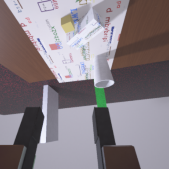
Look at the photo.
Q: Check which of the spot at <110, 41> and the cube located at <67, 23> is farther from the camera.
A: The spot at <110, 41> is further.
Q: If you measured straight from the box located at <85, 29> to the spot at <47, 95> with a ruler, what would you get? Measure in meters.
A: It comes to 2.312m.
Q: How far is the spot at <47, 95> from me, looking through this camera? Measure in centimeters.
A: Around 241.2cm.
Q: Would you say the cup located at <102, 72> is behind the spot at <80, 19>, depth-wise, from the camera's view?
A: Yep.
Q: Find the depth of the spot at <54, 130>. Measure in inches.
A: Depth: 97.9in.
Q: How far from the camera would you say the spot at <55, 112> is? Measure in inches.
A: 105.5in, roughly.
